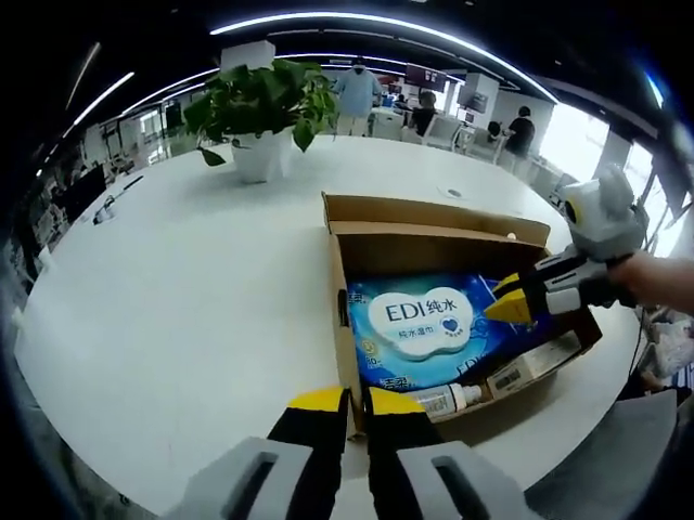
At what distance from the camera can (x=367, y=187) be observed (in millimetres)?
475

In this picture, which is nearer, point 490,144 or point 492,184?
point 492,184

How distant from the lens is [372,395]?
9.5 centimetres

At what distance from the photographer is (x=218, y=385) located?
0.567 feet

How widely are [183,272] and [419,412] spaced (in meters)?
0.336

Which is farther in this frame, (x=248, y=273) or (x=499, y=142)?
(x=499, y=142)

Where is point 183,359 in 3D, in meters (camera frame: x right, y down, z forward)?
(-0.184, 0.080, 0.181)

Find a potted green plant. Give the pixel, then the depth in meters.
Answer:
(260, 114), 0.304 meters

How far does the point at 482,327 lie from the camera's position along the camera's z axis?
20.4 cm

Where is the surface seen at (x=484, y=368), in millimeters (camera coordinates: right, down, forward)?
(122, 83, 186)

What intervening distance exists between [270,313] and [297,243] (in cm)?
12.4

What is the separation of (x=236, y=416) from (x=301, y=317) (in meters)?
0.124

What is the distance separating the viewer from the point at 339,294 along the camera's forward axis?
14.8cm

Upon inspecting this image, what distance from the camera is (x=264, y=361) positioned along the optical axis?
0.199 metres

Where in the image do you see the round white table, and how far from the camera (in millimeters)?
(172, 291), 234 millimeters

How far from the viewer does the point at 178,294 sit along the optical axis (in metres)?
0.233

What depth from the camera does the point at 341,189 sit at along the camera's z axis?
1.505ft

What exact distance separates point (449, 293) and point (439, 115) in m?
2.554

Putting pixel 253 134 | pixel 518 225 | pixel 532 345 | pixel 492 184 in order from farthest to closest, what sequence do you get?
pixel 492 184 > pixel 253 134 > pixel 518 225 > pixel 532 345
